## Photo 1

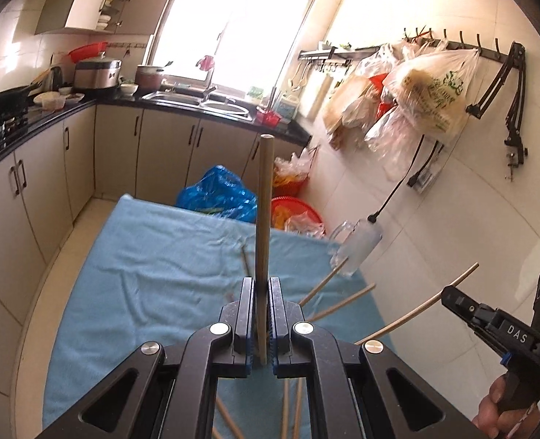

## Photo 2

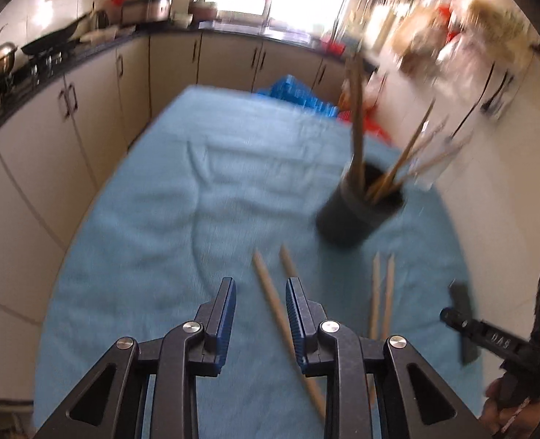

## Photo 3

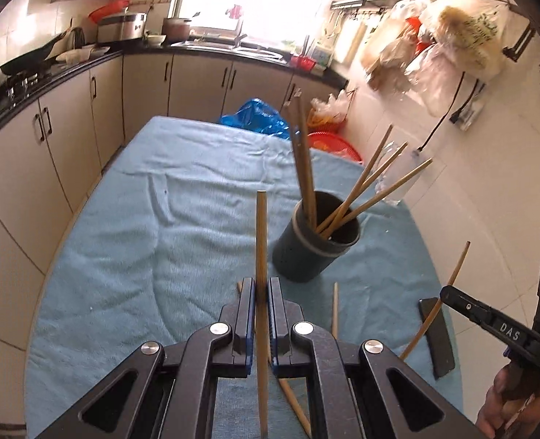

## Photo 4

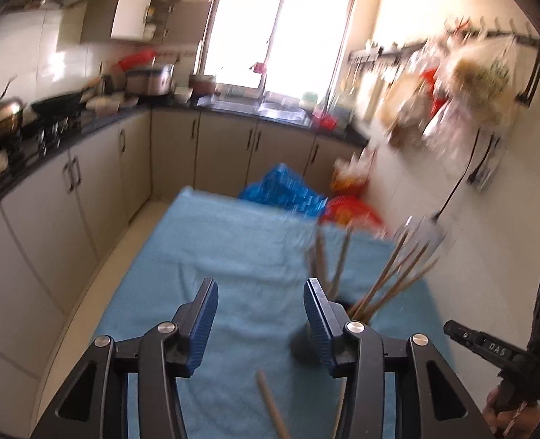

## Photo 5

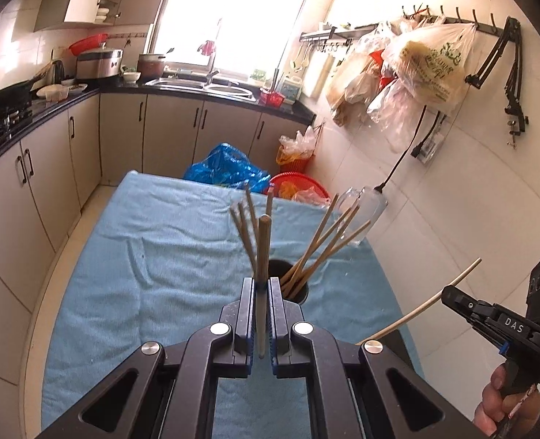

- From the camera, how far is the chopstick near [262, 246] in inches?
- About 5.0 in
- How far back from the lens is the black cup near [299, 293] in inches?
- About 12.1 in
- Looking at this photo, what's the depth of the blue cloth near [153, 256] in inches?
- About 14.2 in
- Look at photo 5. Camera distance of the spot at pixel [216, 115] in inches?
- About 49.5 in
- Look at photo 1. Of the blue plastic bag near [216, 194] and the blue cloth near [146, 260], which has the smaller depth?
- The blue cloth
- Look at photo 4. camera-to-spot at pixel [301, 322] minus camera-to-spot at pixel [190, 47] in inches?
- About -39.8 in
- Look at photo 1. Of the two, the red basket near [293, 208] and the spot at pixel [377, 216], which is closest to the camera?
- The spot at pixel [377, 216]
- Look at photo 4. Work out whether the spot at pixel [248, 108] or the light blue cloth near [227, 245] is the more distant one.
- The spot at pixel [248, 108]
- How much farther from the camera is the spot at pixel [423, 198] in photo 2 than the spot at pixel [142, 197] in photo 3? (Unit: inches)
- 5.5 in
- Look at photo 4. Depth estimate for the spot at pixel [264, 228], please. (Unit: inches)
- About 20.6 in
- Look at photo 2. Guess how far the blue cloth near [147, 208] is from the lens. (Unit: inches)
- About 9.8 in
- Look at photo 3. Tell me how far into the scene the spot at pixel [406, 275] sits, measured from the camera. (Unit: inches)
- About 14.7 in
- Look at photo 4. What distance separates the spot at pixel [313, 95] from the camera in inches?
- About 64.5 in
